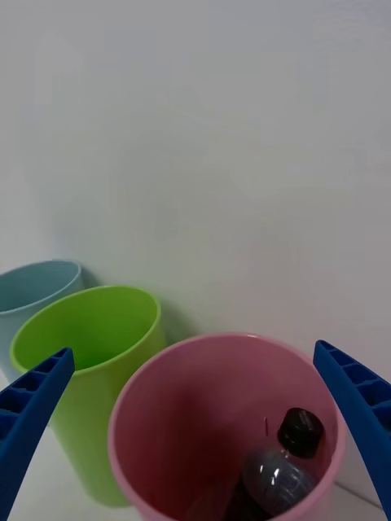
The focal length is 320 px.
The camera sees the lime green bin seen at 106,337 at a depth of 44.9 cm.
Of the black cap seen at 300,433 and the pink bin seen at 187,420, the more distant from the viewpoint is the pink bin.
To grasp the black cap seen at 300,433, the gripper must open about 3.3 cm.
